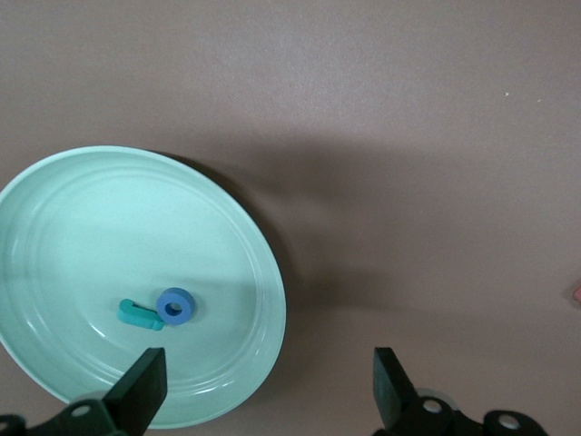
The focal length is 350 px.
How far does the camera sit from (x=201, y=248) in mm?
230

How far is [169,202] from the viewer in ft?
0.723

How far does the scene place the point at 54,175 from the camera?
0.206 meters

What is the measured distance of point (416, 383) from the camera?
10.32 inches

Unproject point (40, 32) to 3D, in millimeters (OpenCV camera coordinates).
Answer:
(-146, -110, 202)

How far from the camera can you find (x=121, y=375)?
0.257 metres

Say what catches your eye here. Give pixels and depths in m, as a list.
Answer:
- green plate (259, 272): 0.222 m

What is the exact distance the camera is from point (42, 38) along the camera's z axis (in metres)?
0.203

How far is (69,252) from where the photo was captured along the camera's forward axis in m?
0.236

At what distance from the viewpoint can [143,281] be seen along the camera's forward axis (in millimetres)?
240

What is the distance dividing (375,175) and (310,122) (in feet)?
0.169

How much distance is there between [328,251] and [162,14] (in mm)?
172

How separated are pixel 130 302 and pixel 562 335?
0.304 metres

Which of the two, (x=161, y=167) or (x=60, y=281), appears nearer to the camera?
(x=161, y=167)

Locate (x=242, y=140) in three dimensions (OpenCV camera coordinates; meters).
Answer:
(-0.031, -0.050, 0.215)

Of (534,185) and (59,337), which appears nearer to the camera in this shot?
(534,185)

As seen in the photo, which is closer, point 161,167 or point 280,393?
point 161,167

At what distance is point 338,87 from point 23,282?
0.241 metres
